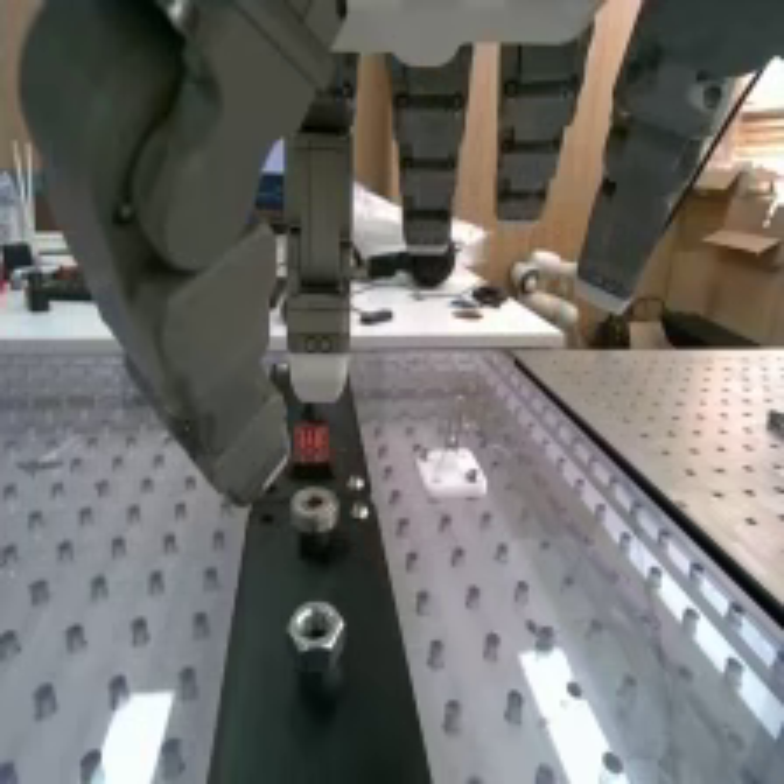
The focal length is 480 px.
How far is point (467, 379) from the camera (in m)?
0.46
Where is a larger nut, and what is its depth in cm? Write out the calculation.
Pixel: (316, 631)
Endpoints: (292, 638), (344, 638)
Size in pixels = 344 - 292 = 52 px
Physical size ~ 1.9 cm
Depth = focal length * physical size / size in pixels = 480 * 1.9 / 52 = 17.5 cm
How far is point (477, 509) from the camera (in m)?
0.29
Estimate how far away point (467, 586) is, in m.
0.23
